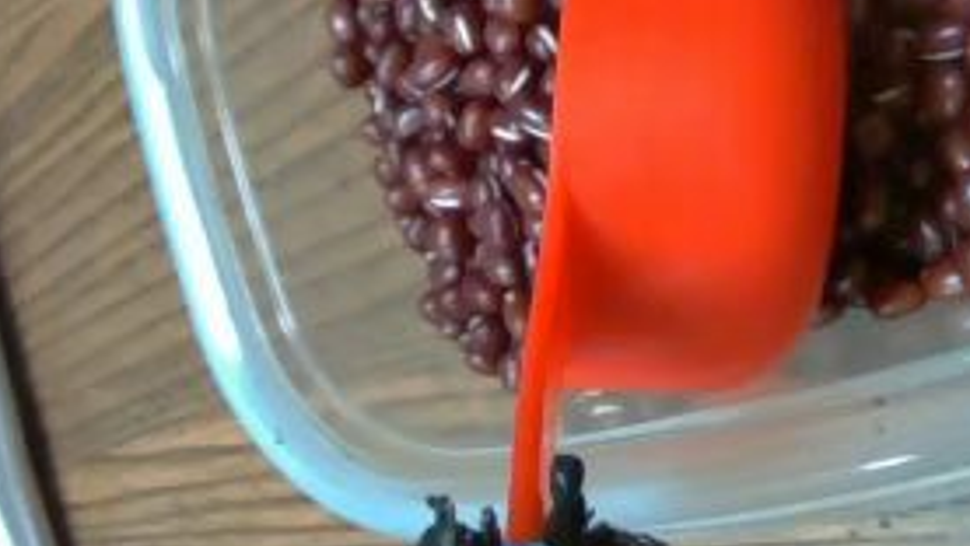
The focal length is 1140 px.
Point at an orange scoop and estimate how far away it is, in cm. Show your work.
Location: (698, 57)
Edge pixels: (547, 201), (833, 233)
Size in pixels = √((833 - 547)² + (233 - 201)²) = 288 px
Physical size ≈ 2.9 cm
Depth = focal length × physical size / size in pixels = 1140 × 2.9 / 288 = 11.5 cm
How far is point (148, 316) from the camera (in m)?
0.295
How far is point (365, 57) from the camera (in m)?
0.185
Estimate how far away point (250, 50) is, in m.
0.265
